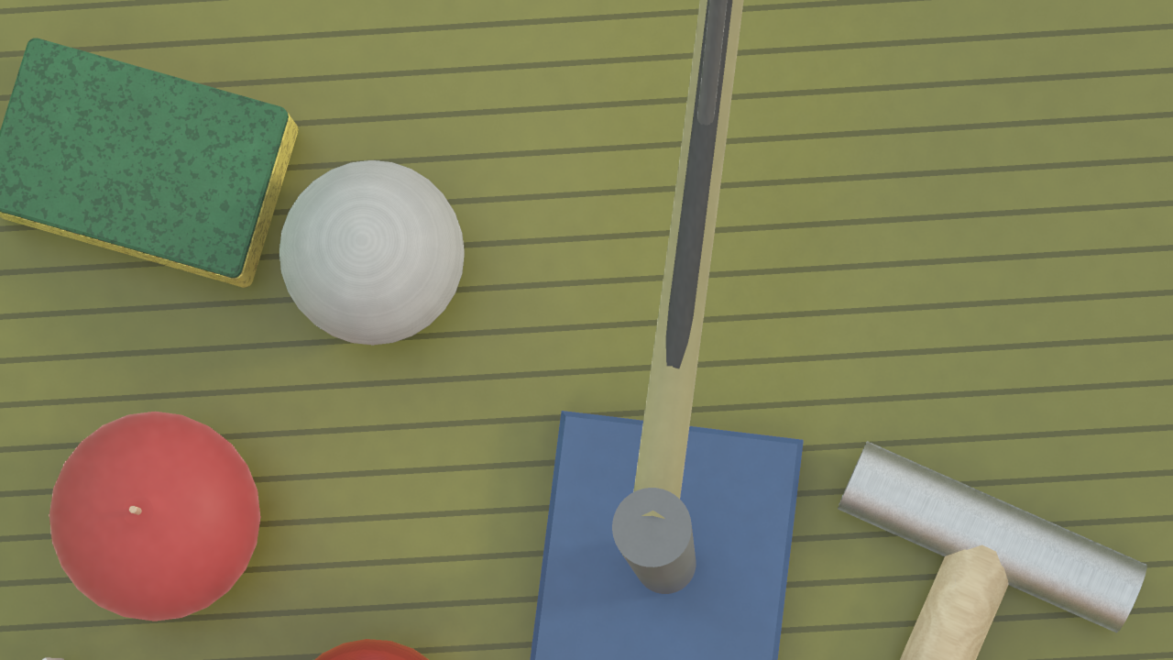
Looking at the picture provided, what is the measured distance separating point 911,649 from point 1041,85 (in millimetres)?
216

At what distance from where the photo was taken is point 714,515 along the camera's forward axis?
1.166 metres

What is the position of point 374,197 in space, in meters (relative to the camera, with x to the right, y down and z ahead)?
(-0.075, -0.047, 1.135)

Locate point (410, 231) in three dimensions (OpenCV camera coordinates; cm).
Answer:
(-6.2, -3.5, 113.4)

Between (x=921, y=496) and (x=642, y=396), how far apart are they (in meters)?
0.111

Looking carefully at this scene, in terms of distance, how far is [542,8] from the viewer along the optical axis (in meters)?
1.204

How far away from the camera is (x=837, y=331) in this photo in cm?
118.7

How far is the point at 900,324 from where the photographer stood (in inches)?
46.69

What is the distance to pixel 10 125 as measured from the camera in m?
1.172

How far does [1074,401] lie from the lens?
1180 mm

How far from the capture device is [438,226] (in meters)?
1.143

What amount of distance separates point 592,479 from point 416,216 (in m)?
0.118

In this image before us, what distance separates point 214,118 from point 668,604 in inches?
9.52

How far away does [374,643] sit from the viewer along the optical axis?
1141 mm
